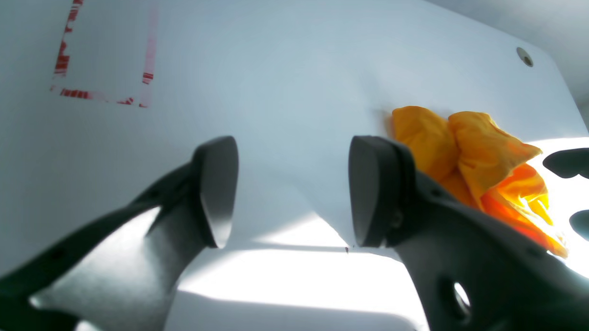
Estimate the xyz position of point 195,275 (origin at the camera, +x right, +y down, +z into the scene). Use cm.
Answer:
(-9.0, 10.0, 23.6)

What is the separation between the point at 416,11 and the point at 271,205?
1.684ft

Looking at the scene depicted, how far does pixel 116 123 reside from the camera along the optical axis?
0.264 m

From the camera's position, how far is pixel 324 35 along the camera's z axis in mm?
413

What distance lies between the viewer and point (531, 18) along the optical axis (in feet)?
2.105

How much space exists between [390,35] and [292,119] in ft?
0.934

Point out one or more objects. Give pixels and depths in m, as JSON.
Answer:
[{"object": "T-shirt", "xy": [471, 147], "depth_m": 0.338}]

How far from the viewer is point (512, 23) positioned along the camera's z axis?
653 millimetres

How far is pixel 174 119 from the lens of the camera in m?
0.284

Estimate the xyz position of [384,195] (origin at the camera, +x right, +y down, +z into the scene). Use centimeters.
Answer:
(2.8, 1.0, 8.1)

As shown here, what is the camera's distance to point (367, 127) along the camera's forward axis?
36.8 cm

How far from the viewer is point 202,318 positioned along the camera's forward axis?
225 mm

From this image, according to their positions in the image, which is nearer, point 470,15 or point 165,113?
point 165,113

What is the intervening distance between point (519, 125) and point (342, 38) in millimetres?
387

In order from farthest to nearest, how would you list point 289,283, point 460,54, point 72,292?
point 460,54, point 289,283, point 72,292

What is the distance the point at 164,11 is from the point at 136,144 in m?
0.190

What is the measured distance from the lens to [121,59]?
0.955 feet

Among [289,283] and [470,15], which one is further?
[470,15]
